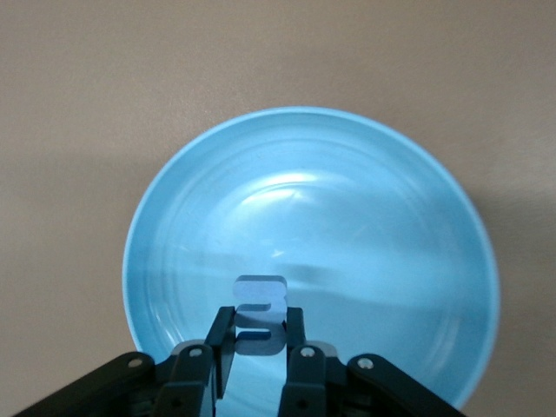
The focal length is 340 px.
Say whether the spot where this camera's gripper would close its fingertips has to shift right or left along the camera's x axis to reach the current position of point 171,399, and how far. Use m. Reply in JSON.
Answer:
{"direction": "left", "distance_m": 0.018}

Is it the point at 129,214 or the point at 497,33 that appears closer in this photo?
the point at 497,33

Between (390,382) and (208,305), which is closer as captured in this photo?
(390,382)

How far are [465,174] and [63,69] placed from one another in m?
0.254

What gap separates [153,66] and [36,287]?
17.5 centimetres

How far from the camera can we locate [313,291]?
7.83 inches

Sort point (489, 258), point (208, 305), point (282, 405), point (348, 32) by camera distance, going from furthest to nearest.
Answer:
point (208, 305) > point (348, 32) > point (489, 258) > point (282, 405)

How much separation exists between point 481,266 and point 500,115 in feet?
0.267

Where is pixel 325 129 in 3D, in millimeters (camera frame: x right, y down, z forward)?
(23, -43, 175)

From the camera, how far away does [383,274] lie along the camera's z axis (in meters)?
0.191

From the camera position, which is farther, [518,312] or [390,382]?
[518,312]

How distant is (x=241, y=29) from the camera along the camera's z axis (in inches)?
7.65

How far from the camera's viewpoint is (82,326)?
0.234 m

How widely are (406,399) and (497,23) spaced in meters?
0.186

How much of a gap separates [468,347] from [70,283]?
0.250 m

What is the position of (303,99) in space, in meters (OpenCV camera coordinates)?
(0.013, -0.065, 0.193)

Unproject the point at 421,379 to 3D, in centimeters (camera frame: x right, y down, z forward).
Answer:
(7.8, 9.2, 18.5)

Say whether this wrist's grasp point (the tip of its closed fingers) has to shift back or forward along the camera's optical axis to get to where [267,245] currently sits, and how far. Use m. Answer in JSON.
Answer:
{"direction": "forward", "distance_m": 0.036}

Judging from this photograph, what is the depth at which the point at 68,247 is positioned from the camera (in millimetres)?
229

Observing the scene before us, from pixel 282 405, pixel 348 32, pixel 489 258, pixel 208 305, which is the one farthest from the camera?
pixel 208 305

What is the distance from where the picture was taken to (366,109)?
0.188 m

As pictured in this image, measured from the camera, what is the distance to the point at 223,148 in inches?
7.40

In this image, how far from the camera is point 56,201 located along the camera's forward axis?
0.227 metres

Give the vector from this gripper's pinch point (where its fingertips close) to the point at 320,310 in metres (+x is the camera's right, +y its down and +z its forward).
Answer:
(0.034, -0.004, 0.035)

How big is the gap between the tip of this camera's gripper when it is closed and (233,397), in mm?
73

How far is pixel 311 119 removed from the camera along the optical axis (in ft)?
0.559

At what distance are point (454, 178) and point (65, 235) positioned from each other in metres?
0.249
